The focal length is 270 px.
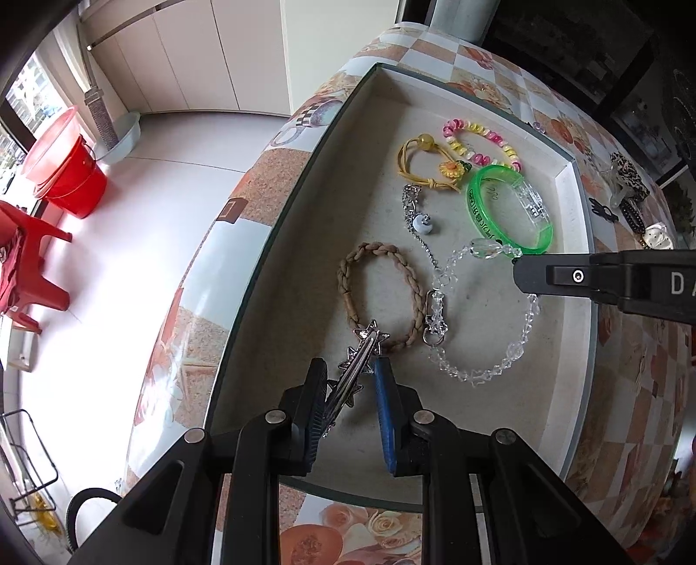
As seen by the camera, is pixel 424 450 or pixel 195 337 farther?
pixel 195 337

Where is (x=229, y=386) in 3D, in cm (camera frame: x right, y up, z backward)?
(-5.6, -4.1, -11.0)

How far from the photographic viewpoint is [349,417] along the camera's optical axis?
0.132 m

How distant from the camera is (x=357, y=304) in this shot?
145 millimetres

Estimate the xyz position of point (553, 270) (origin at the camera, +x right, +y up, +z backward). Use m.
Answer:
(0.087, 0.011, -0.091)

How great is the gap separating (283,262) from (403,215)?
0.079 meters

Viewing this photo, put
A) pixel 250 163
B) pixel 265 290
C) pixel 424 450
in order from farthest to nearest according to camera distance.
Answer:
pixel 250 163, pixel 265 290, pixel 424 450

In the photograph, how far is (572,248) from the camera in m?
0.166

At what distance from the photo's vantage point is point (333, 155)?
15.9cm

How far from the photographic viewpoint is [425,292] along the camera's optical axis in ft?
0.493

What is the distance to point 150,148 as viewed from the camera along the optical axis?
0.830 metres

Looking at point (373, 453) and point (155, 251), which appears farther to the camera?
point (155, 251)

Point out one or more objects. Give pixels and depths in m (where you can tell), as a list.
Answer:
- braided bracelet [381,298]
- silver star hair clip [357,367]: 0.129 m

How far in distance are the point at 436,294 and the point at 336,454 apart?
0.106 metres

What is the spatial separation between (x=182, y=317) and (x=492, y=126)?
292 millimetres

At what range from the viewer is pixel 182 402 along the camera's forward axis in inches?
5.06

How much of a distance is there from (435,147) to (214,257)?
17.6cm

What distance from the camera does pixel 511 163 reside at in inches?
7.37
